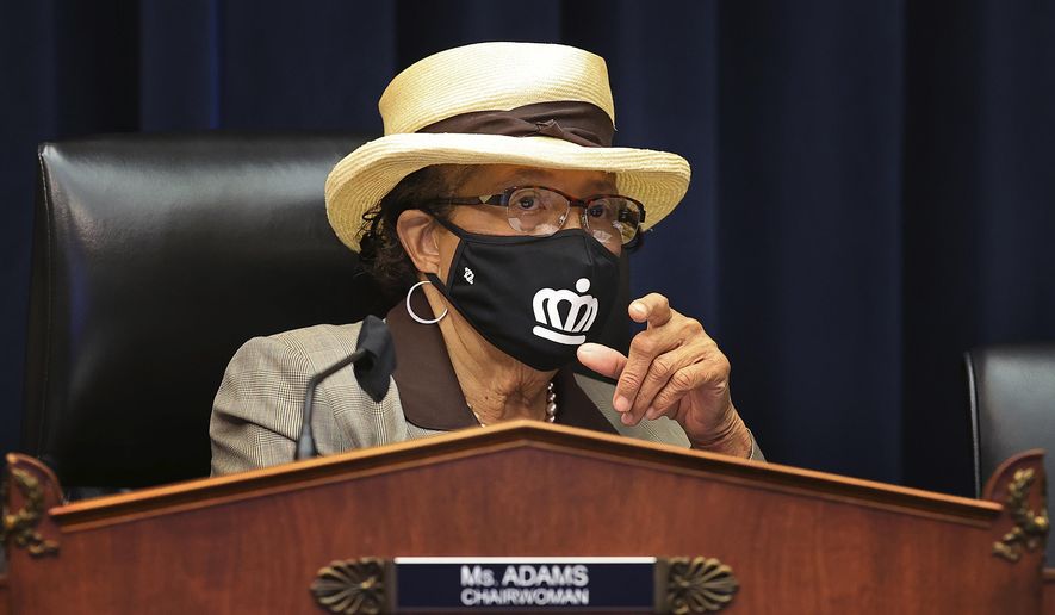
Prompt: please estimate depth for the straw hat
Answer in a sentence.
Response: By my estimate, the straw hat is 181 centimetres from the camera.

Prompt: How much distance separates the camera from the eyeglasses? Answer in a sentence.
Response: Measured from the camera, the eyeglasses are 182 centimetres away.

